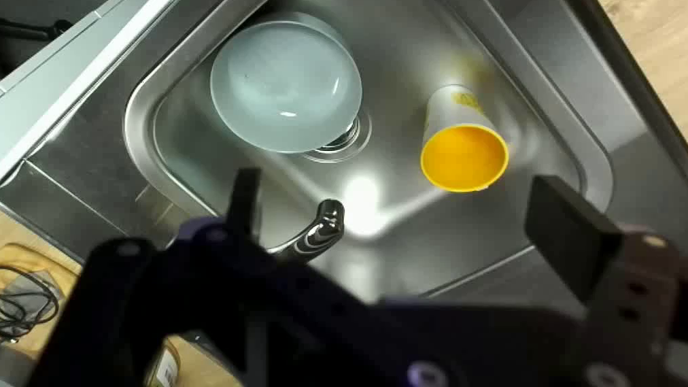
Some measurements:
comparing the cup and the pale bowl at x=284, y=88, the one that's actually smaller is the cup.
In order to be centred horizontally, the cup would have to be shifted to the left.
Considering only the image's vertical axis, the way the cup lies from the faucet is up.
Pushing the faucet to the pale bowl at x=284, y=88 moves it, in depth from the camera, farther
Pushing the cup to the faucet moves it, in depth from the camera, closer
